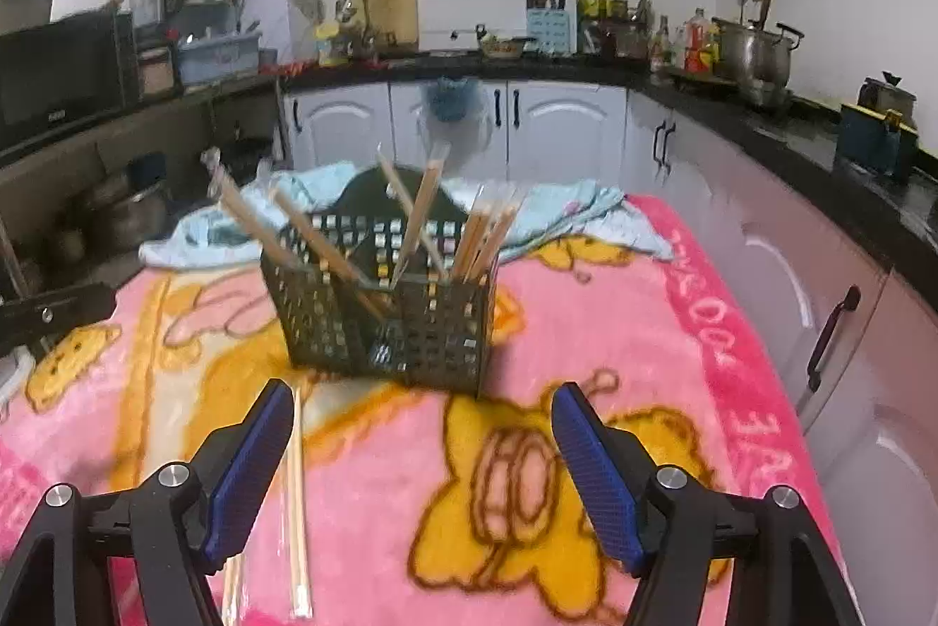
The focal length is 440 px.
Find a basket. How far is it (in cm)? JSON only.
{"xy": [432, 339], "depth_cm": 31.7}
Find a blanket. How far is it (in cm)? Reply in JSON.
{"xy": [467, 607], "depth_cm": 18.9}
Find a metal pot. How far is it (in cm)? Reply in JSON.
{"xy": [753, 55], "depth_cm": 74.3}
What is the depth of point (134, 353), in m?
0.397
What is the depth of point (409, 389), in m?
0.344
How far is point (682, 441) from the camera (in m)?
0.267
